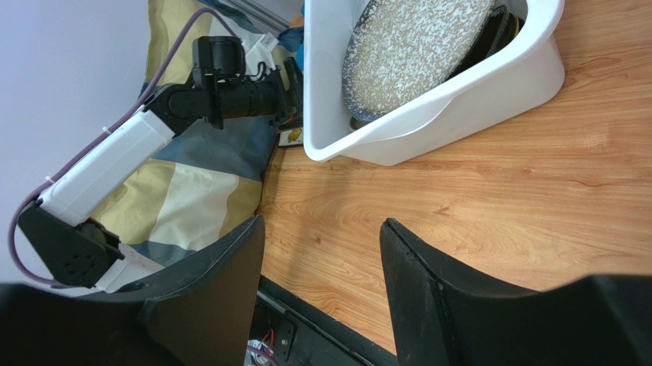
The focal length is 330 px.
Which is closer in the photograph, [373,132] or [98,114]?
[373,132]

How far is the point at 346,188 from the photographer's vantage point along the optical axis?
60.0cm

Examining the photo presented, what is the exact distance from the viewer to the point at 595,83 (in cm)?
33.6

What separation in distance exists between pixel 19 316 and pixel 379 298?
1.617 ft

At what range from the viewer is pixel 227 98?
1.628ft

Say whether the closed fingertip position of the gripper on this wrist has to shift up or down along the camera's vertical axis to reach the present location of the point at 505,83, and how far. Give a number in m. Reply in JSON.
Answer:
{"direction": "up", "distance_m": 0.112}

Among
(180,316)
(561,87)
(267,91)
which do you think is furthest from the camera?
(267,91)

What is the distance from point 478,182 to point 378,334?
0.840 feet

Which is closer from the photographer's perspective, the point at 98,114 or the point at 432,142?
the point at 432,142

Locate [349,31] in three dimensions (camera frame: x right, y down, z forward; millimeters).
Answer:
(52, -289, 627)

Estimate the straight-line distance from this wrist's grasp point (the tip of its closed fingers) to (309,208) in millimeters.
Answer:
527

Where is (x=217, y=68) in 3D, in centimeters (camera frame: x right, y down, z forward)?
(-15.1, -16.5, 47.6)

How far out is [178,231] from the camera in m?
0.69

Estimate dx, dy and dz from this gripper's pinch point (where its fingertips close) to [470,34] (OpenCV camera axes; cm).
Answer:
(15.5, -17.0, 18.8)

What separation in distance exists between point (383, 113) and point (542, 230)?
22.7 cm

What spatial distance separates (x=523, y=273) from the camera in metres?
0.35

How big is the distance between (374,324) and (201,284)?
18.14 inches

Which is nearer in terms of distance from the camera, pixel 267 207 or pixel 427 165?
pixel 427 165

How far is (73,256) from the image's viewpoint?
41.9 centimetres

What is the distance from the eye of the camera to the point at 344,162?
24.49 inches

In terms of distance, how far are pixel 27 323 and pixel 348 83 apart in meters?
0.53

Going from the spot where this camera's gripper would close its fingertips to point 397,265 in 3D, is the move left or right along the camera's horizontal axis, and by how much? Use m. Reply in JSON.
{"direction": "right", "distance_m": 0.026}

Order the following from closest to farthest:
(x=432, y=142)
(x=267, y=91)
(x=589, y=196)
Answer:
(x=589, y=196) < (x=432, y=142) < (x=267, y=91)

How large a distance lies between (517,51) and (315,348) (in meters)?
0.52

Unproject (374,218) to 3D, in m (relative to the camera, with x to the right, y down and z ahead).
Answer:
(0.085, 0.059, 0.530)

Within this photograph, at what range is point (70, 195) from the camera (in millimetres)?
415

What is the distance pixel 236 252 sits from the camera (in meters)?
0.10
